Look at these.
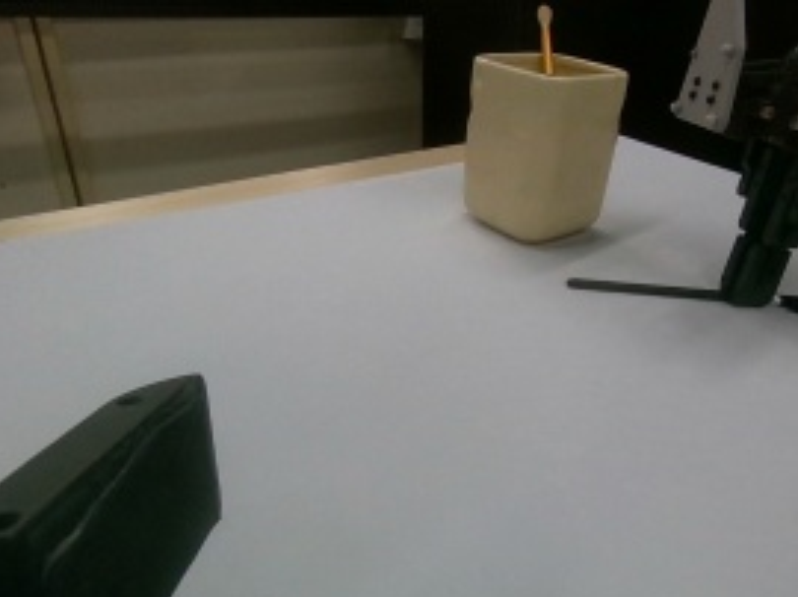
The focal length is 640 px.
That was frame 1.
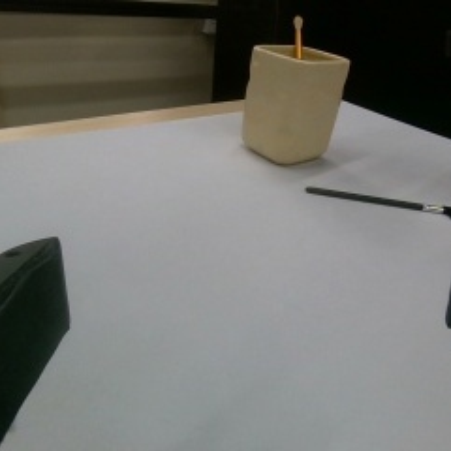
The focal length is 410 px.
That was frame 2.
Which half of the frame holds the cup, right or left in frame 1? Right
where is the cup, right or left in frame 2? Right
